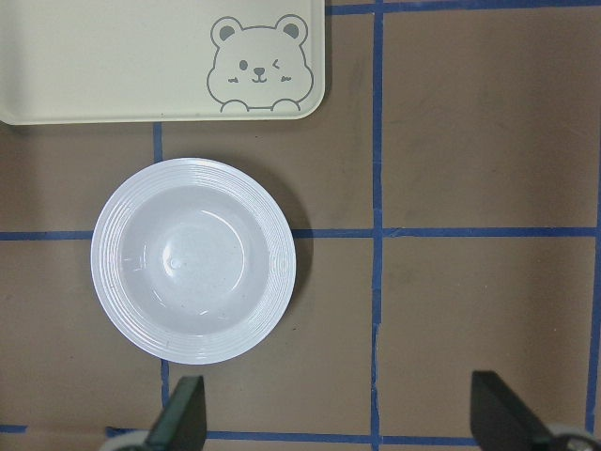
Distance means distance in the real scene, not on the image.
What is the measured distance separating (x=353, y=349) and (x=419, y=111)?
0.274 metres

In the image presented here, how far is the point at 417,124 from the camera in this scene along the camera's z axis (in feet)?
1.532

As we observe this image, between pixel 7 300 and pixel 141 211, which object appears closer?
pixel 141 211

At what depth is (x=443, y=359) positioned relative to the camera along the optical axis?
0.488 metres

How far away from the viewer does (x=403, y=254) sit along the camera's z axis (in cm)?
48.0

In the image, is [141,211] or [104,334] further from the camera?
[104,334]

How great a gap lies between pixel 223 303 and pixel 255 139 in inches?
7.37

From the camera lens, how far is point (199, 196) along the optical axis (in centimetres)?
46.9

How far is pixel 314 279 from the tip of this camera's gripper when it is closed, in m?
0.330

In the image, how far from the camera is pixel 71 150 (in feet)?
1.618

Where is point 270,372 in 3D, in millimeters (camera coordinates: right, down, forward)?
(-41, 173, 502)

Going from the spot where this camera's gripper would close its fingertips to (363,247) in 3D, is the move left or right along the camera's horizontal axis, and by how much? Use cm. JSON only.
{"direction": "right", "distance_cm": 5.3}

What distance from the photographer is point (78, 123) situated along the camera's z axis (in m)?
0.489

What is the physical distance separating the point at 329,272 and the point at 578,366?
29.6 centimetres

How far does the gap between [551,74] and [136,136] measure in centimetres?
45.3

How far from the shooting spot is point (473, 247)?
0.475 metres

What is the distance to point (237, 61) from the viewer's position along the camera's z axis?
47.1cm

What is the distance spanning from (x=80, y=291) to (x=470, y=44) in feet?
1.694

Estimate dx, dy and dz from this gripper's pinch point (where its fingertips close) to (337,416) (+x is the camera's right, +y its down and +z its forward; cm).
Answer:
(2.6, 16.4, 34.1)

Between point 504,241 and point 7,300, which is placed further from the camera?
point 7,300

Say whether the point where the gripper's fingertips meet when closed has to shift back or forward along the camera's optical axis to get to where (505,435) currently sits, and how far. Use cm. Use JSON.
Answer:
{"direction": "back", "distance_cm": 3.8}

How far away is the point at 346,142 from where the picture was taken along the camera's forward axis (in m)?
0.473

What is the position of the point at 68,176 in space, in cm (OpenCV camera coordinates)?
(-27.3, -5.3, 49.6)

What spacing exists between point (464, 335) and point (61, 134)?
19.99 inches

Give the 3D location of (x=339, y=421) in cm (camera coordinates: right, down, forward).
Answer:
(3.9, 23.0, 50.1)
